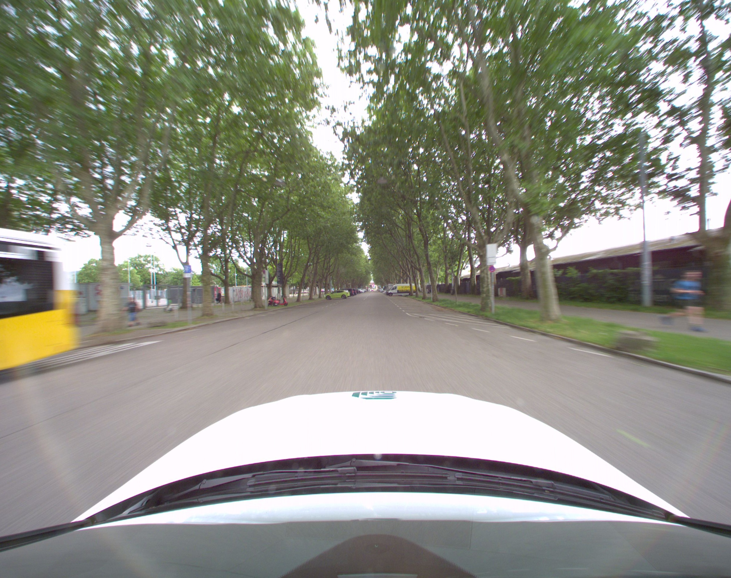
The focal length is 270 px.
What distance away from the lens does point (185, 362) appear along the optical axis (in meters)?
6.25

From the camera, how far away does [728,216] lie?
10.9m

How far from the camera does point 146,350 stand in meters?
8.13

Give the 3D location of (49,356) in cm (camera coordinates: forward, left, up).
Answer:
(598, 702, -149)

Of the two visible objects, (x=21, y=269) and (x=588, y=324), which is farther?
(x=588, y=324)

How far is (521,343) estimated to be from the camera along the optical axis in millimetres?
7782

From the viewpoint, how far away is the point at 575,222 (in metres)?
26.8

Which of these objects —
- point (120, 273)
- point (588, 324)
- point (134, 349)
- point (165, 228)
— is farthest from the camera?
point (165, 228)

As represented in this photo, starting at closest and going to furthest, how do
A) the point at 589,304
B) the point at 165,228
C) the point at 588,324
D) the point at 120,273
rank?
the point at 588,324 → the point at 120,273 → the point at 589,304 → the point at 165,228

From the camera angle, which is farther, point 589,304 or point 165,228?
point 165,228

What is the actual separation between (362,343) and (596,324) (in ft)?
27.9

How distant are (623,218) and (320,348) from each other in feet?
101

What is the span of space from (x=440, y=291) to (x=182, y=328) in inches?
2230

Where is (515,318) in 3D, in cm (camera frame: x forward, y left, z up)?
(1285, -680, -145)

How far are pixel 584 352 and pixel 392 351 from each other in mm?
4626

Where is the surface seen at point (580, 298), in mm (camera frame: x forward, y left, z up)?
(19799, -15202, -779)

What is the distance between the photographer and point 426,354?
21.1 ft

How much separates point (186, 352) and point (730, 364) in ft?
39.1

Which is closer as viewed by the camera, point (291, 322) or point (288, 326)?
point (288, 326)

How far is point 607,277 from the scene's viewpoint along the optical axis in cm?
1770

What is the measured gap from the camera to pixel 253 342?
8523 millimetres

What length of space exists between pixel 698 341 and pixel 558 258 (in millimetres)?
31227

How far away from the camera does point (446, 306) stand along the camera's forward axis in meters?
25.3
